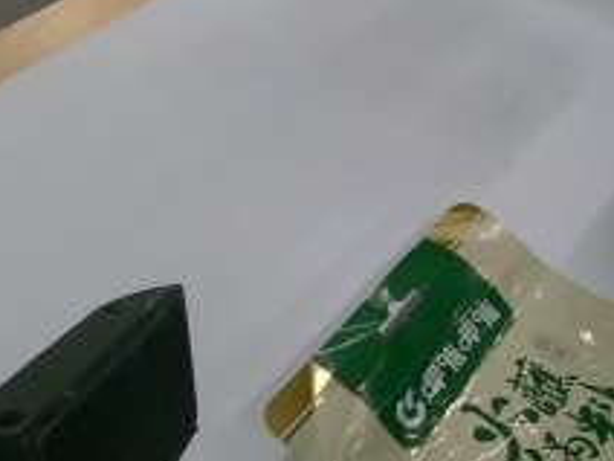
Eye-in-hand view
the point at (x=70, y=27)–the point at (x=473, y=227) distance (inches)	13.1
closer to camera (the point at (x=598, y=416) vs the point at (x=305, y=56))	point at (x=598, y=416)
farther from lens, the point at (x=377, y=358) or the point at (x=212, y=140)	point at (x=212, y=140)
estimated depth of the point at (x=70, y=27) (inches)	18.0
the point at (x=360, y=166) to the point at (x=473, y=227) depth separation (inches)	2.2
